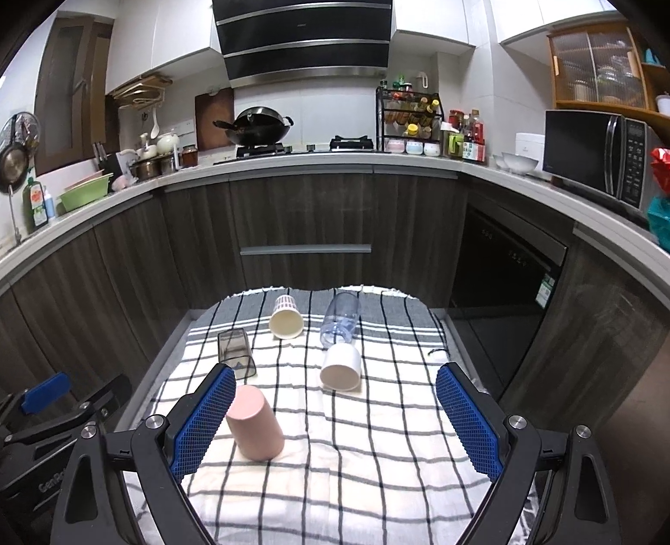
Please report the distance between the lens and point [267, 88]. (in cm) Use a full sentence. Point [267, 88] sits 128.7cm from the camera.
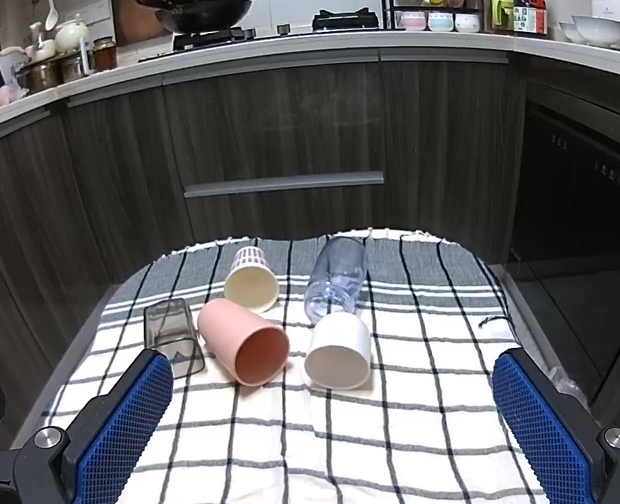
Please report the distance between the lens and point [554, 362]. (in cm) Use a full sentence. Point [554, 362] sits 86.4cm from the camera.
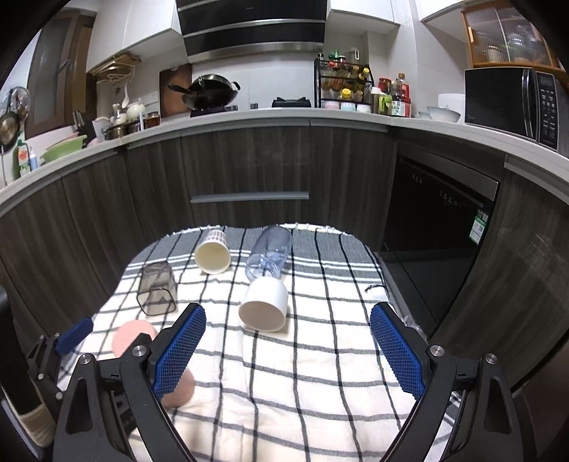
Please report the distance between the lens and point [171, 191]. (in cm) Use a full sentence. Point [171, 191] sits 99.1cm from the camera.
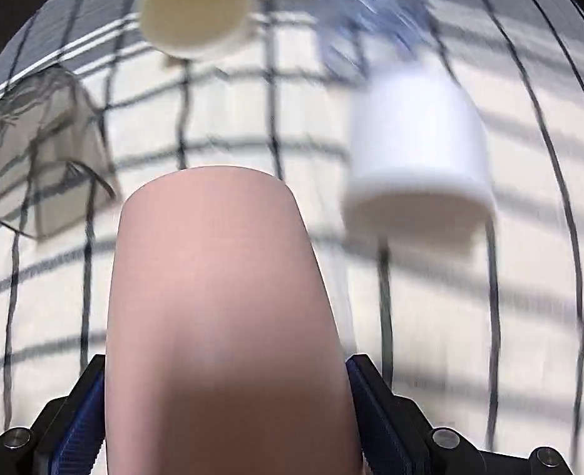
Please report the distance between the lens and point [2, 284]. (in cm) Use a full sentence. Point [2, 284] sits 19.9cm from the camera.
